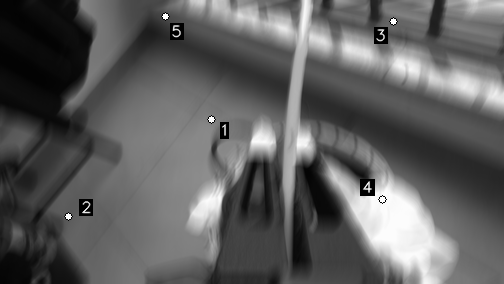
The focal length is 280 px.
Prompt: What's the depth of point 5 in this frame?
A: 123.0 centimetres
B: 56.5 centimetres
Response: A

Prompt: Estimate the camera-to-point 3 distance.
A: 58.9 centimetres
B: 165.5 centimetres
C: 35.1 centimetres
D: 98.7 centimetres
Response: A

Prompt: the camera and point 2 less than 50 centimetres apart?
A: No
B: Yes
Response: A

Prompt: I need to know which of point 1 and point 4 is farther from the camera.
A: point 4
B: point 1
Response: B

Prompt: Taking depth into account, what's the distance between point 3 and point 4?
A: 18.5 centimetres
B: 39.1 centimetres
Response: B

